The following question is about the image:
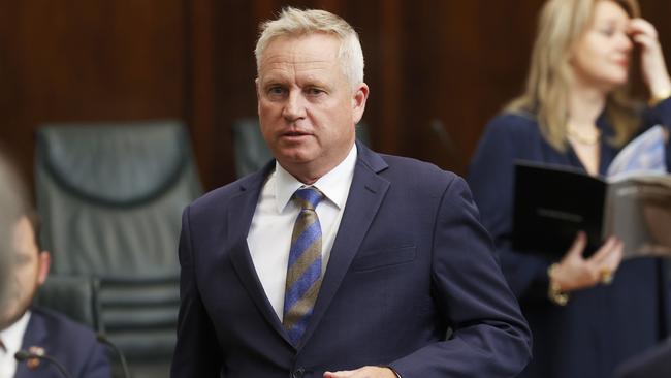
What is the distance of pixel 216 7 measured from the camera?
9.47 m

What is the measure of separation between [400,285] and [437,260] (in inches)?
2.5

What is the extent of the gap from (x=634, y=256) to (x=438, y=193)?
2.73 m

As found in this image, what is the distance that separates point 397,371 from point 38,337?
1.88 m

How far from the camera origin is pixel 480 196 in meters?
6.57

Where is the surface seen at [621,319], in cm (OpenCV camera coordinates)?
(74, 34, 634)

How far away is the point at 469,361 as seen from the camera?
345 cm

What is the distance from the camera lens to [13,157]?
898 cm

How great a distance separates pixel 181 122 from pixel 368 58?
0.81 meters

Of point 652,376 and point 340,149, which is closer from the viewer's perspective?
point 652,376

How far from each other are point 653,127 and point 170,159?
2.17 m

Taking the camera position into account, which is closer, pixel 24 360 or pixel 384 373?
pixel 384 373

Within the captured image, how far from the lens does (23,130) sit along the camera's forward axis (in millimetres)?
9148

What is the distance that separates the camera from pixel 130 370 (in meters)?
7.23

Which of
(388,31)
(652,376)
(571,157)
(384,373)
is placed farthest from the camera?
(388,31)

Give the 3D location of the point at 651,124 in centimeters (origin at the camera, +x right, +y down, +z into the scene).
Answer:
(85, -17, 662)

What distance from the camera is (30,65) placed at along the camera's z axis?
359 inches

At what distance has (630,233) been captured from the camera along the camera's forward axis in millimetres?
6102

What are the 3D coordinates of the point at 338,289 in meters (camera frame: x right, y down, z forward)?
(0.00, 0.14, 3.48)

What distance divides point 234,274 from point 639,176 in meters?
2.51

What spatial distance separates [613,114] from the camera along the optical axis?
665 cm

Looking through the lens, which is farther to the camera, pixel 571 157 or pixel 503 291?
pixel 571 157

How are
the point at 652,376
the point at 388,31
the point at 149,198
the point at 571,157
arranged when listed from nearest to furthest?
the point at 652,376 → the point at 571,157 → the point at 149,198 → the point at 388,31
